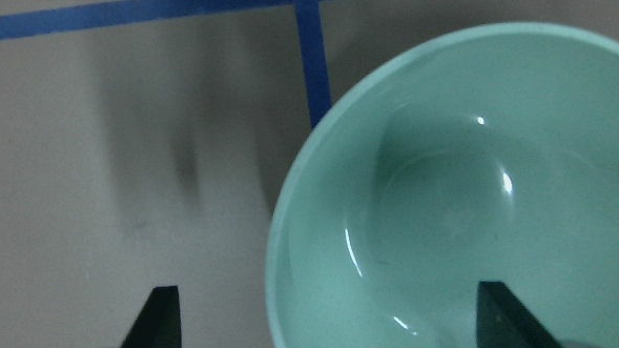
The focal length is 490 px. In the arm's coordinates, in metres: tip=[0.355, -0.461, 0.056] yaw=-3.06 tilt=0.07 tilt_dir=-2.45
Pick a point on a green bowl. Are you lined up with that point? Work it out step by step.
Green bowl: at (463, 169)
Where the gripper would land: (318, 270)
Gap right in the picture ~ 0.063 m
Gap up in the picture ~ 0.032 m
Picture right, in the arm's axes = (cos(yaw), sin(yaw)) = (cos(-3.06), sin(-3.06)) = (-0.997, -0.082)
Picture up, in the arm's axes = (-sin(yaw), cos(yaw)) = (0.082, -0.997)
Move = gap right * picture right + gap up * picture up = 0.063 * (-0.997, -0.082) + 0.032 * (0.082, -0.997) = (-0.060, -0.037) m
Goal = tip + move = (0.355, -0.461) + (-0.060, -0.037) = (0.295, -0.498) m
Length of the move = sqrt((-0.060)**2 + (-0.037)**2) = 0.070 m
Lined up (within 0.02 m)? 0.070 >= 0.02, so no
